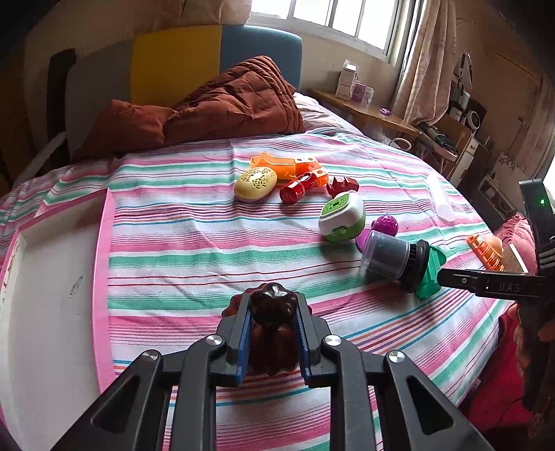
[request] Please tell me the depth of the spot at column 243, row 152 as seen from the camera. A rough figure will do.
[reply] approx. 34 cm
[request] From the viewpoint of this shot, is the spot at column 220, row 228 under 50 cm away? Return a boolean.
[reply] true
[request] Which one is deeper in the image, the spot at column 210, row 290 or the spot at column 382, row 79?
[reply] the spot at column 382, row 79
